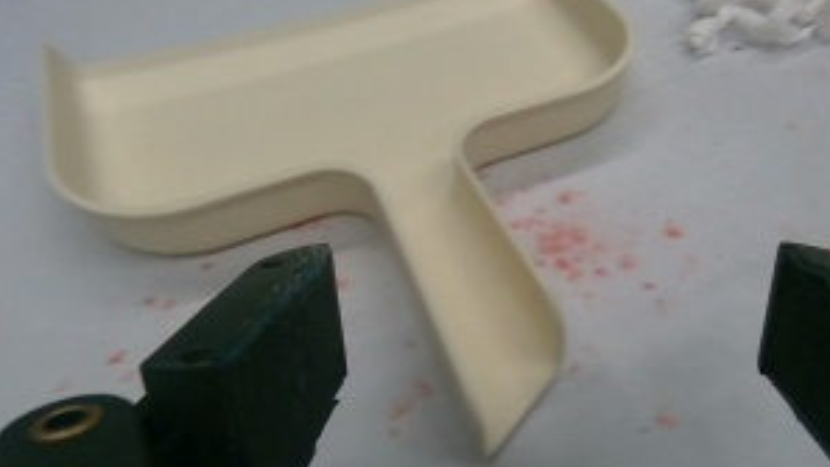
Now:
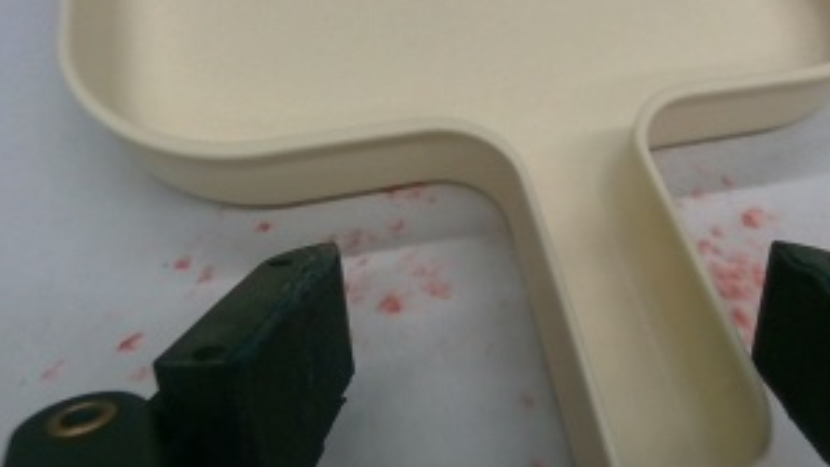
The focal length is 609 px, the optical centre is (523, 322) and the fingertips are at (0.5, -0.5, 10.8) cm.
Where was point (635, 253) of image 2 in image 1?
[479, 234]
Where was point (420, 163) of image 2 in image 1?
[313, 200]
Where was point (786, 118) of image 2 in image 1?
[582, 124]
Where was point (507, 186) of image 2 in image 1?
[375, 207]
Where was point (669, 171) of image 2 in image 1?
[500, 176]
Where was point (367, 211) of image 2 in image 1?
[282, 242]
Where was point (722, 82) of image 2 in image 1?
[517, 104]
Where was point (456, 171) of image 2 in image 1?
[342, 203]
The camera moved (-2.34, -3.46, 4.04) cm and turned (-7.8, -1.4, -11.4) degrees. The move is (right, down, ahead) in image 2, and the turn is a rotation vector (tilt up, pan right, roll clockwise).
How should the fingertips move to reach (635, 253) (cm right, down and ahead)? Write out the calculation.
Same point in image 1: (479, 234)
Lens distortion: small
Without the rotation = (479, 234) rotated by (7.8, 1.4, 11.4) degrees = (520, 142)
Parallax in x = 520 − 635 = -115 px
Pixels from centre = 520 − 523 = -3 px
Depth = (focal length × move right − pixels from centre × move ahead) ÷ parallax = (609 × (-2.34) − (-3) × 4.04) ÷ (-115) = (-1425.06 − (-12.12)) ÷ (-115) = -1412.94 ÷ (-115) = 12.3 cm
Right of the camera = (x − centre x) × depth ÷ focal length = (635 − 523) × 12.3 ÷ 609 = 2.3 cm
Down from the camera = (y − centre y) × depth ÷ focal length = (253 − 322) × 12.3 ÷ 609 = -1.4 cm
Offset = (right, down, depth) − fingertips = (2.3, -1.4, 12.3) − (0.5, -0.5, 10.8) = (1.8, -0.9, 1.5) cm
If I closed now, would that point be between the fingertips? no
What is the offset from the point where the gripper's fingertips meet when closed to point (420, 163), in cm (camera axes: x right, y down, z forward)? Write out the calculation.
Same point in image 1: (313, 200)
Lens distortion: small
Without the rotation = (313, 200) rotated by (7.8, 1.4, 11.4) degrees = (358, 73)
Parallax in y = 73 − 163 = -90 px
Pixels from centre = 73 − 322 = -249 px
Depth = (focal length × move down − pixels from centre × move ahead) ÷ parallax = (609 × (-3.46) − (-249) × 4.04) ÷ (-90) = (-2107.14 − (-1005.96)) ÷ (-90) = -1101.18 ÷ (-90) = 12.2 cm
Right of the camera = (x − centre x) × depth ÷ focal length = (420 − 523) × 12.2 ÷ 609 = -2.1 cm
Down from the camera = (y − centre y) × depth ÷ focal length = (163 − 322) × 12.2 ÷ 609 = -3.2 cm
Offset = (right, down, depth) − fingertips = (-2.1, -3.2, 12.2) − (0.5, -0.5, 10.8) = (-2.6, -2.7, 1.4) cm
If I closed now, would that point be between the fingertips? no
